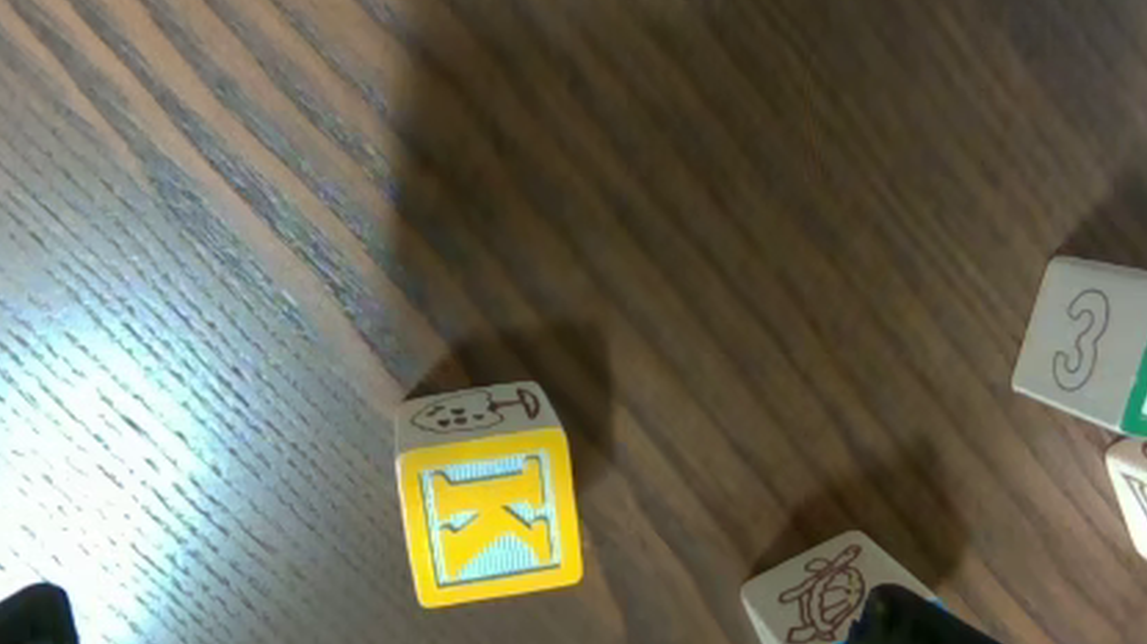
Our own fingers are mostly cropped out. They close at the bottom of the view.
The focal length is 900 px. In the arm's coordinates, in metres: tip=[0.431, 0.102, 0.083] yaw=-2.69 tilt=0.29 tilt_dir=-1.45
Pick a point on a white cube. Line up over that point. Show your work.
White cube: pixel (802, 598)
Going straight down, the gripper lands at: (418, 457)
Gap right in the picture ≈ 0.080 m
Gap up in the picture ≈ -0.038 m
Picture right, in the arm's axes = (cos(yaw), sin(yaw)) = (cos(-2.69), sin(-2.69)) = (-0.900, -0.436)
Picture up, in the arm's axes = (-sin(yaw), cos(yaw)) = (0.436, -0.900)
Move = gap right · picture right + gap up · picture up = 0.080 · (-0.900, -0.436) + (-0.038) · (0.436, -0.900) = (-0.089, -0.001) m
Goal = tip + move = (0.431, 0.102) + (-0.089, -0.001) = (0.342, 0.101) m
Length of the move = √((-0.089)² + (-0.001)²) = 0.089 m
Lined up already (within 0.02 m)? 0.089 ≥ 0.02, so no
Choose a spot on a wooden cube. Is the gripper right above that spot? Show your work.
Wooden cube: pixel (485, 468)
Going straight down, the gripper lands at: (418, 457)
Gap right in the picture ≈ 0.011 m
Gap up in the picture ≈ -0.002 m
Picture right, in the arm's axes = (cos(yaw), sin(yaw)) = (cos(-2.69), sin(-2.69)) = (-0.900, -0.436)
Picture up, in the arm's axes = (-sin(yaw), cos(yaw)) = (0.436, -0.900)
Move = gap right · picture right + gap up · picture up = 0.011 · (-0.900, -0.436) + (-0.002) · (0.436, -0.900) = (-0.011, -0.003) m
Goal = tip + move = (0.431, 0.102) + (-0.011, -0.003) = (0.420, 0.099) m
Length of the move = √((-0.011)² + (-0.003)²) = 0.011 m
Lined up (within 0.02 m)? 0.011 < 0.02, so yes
